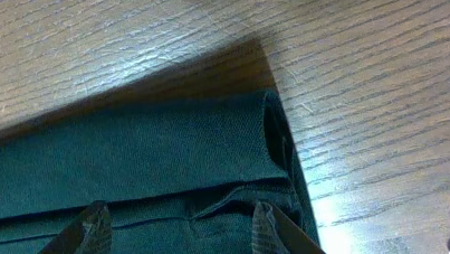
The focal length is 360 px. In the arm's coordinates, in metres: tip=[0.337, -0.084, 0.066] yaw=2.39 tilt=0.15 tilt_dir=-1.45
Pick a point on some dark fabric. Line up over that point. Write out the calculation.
Dark fabric: at (180, 160)
Where the gripper would land: (198, 129)
Error right in the image ~ -0.008 m
Error up in the image ~ -0.014 m
Image right, in the arm's axes = (cos(yaw), sin(yaw)) = (cos(2.39), sin(2.39)) = (-0.731, 0.683)
Image up, in the arm's axes = (-sin(yaw), cos(yaw)) = (-0.683, -0.731)
Move = error right * image right + error up * image up = -0.008 * (-0.731, 0.683) + (-0.014) * (-0.683, -0.731) = (0.015, 0.005) m
Goal = tip + move = (0.337, -0.084) + (0.015, 0.005) = (0.352, -0.079) m
Length of the move = sqrt(0.015**2 + 0.005**2) = 0.016 m
Lined up before moving (within 0.02 m)? 0.016 < 0.02, so yes
